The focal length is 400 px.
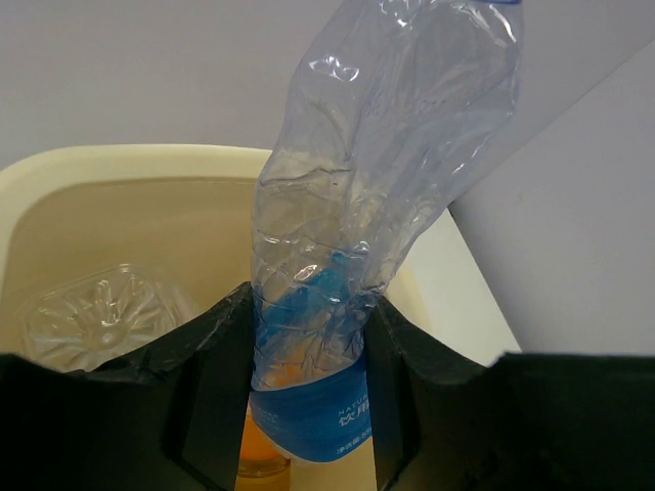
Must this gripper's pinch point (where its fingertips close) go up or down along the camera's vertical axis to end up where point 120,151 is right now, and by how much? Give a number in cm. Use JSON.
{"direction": "up", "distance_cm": 6.4}

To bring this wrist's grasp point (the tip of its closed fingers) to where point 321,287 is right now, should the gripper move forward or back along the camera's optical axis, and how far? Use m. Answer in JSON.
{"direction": "back", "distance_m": 0.022}

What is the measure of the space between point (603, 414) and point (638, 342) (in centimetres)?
62.9

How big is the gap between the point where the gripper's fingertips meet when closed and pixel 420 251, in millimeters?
493

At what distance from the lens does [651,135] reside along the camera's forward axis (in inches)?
18.34

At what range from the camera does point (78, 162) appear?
182 millimetres

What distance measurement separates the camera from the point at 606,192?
0.52m

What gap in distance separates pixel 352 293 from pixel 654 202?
52.2cm

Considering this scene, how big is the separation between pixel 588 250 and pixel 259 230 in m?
0.56

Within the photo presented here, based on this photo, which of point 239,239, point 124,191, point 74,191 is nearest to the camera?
point 74,191

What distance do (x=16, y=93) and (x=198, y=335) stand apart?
25.0 cm

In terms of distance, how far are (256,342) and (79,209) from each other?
0.12m

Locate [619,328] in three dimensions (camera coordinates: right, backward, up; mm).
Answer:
(391, -532, -107)

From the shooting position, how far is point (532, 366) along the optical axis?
0.116ft

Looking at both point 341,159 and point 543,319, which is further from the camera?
point 543,319

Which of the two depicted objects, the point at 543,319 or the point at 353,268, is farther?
the point at 543,319

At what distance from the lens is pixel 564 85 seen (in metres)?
0.48

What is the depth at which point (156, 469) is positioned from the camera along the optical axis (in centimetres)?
6.6

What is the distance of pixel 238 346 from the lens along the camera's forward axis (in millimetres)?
115

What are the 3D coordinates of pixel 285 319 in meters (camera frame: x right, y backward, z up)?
(-0.014, -0.129, -0.022)

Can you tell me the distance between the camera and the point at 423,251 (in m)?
0.62

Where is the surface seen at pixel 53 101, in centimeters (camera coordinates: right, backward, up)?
(-17.9, -26.0, 9.7)

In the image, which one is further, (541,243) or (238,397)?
(541,243)

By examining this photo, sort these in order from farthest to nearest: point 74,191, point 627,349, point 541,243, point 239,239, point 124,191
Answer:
point 541,243 → point 627,349 → point 239,239 → point 124,191 → point 74,191

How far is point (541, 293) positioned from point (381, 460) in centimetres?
60.3

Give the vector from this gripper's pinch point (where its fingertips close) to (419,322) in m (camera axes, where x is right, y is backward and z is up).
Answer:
(0.055, -0.065, -0.022)

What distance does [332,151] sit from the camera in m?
0.13
